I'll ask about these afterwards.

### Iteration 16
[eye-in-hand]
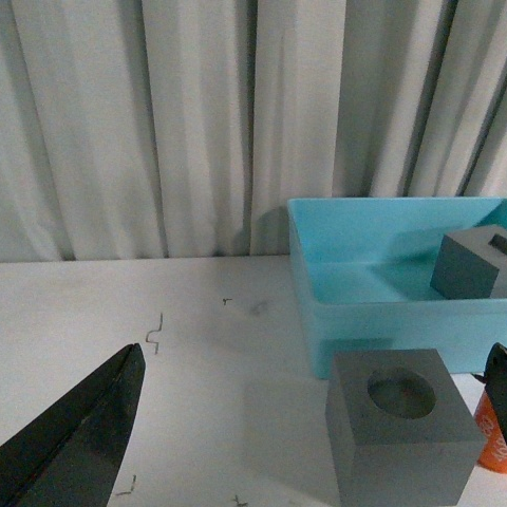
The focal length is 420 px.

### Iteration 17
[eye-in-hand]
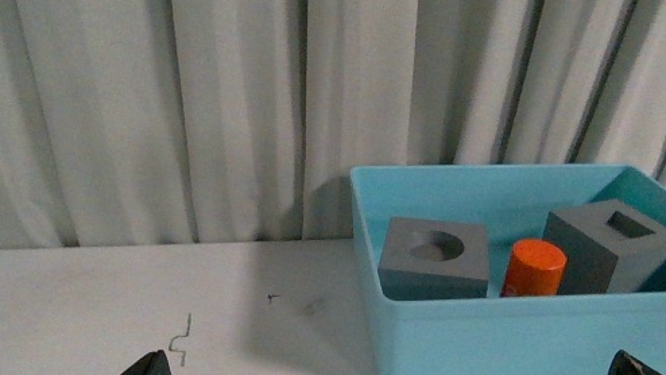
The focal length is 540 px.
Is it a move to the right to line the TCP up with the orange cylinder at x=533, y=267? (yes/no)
Yes.
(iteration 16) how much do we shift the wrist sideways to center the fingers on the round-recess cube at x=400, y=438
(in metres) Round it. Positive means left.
-0.08
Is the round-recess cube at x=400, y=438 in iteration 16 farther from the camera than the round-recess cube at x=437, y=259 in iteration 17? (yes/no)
No.
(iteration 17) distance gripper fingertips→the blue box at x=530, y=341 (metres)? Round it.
0.34
